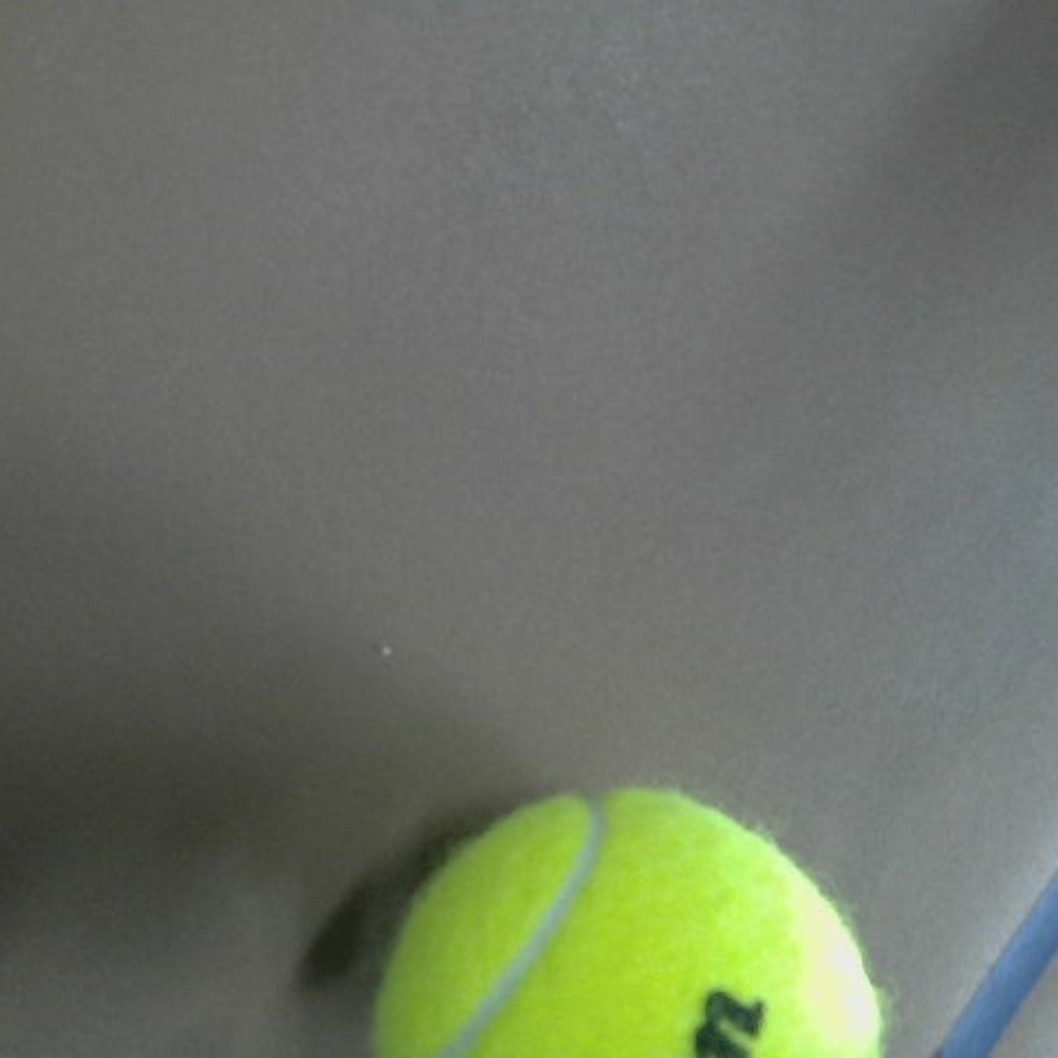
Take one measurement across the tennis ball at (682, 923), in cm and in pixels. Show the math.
Real span: about 5.7 cm
Edges: (406, 923), (843, 923)
Apparent span = 843 - 406 = 437 px
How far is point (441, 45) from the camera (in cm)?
15.6
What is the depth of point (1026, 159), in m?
0.18
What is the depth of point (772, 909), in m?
0.12
